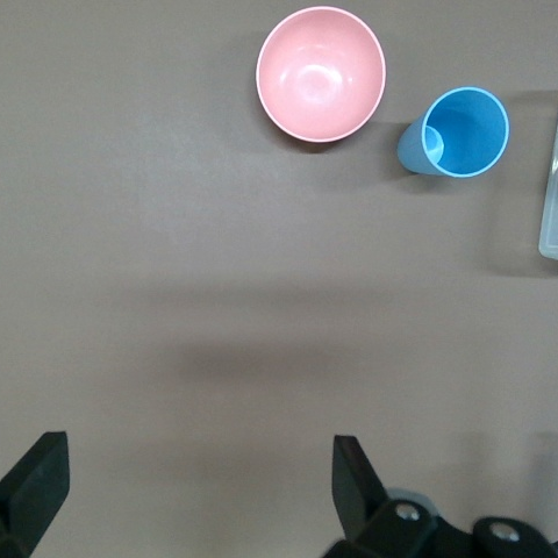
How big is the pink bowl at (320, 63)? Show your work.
Real size ≈ 13.4 cm
Edges: (273, 121), (368, 26)
Size in the image = √((368 − 273)² + (121 − 26)²) = 134 px
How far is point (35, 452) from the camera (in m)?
0.132
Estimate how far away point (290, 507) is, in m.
0.595
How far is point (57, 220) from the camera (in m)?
0.543
